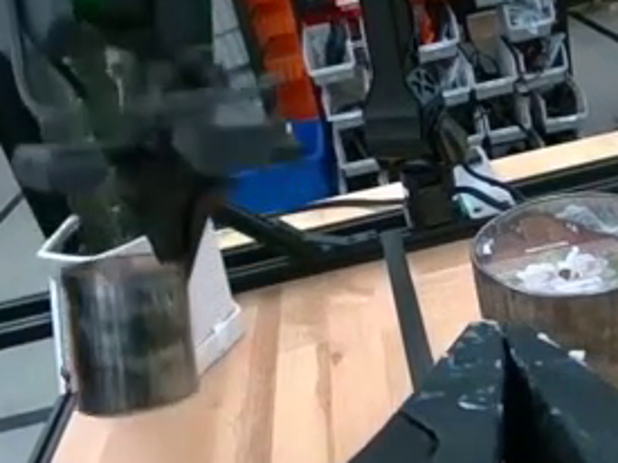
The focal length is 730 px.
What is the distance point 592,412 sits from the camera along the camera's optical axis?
71 millimetres

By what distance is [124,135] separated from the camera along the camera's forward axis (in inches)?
17.07

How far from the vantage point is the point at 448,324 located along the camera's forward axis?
15.02 inches

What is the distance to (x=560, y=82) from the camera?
7.625 ft

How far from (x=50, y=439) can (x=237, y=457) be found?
0.595 ft

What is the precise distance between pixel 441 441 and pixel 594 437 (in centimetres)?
1.5

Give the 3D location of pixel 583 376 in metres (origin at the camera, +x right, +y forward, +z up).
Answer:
(0.032, 0.081, -0.017)

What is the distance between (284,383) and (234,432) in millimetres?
60

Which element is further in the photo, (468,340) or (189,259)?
(189,259)

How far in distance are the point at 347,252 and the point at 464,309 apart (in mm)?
380

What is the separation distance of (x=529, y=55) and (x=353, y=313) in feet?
6.226

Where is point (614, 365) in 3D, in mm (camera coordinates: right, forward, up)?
(103, 235, -46)

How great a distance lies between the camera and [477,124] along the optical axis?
2.359m

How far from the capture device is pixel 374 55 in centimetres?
68.5

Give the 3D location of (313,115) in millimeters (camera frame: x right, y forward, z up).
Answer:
(26, 2739, 429)

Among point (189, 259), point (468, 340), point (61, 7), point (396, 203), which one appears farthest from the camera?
point (396, 203)

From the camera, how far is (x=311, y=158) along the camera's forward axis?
2.429 metres

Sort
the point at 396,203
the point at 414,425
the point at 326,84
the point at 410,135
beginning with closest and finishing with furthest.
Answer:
the point at 414,425
the point at 410,135
the point at 396,203
the point at 326,84

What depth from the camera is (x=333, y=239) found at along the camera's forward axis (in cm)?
77.4

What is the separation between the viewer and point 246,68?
2.859m

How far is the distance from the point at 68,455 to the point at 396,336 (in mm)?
282

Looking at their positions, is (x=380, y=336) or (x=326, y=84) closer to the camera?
(x=380, y=336)

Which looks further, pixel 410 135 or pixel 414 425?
pixel 410 135
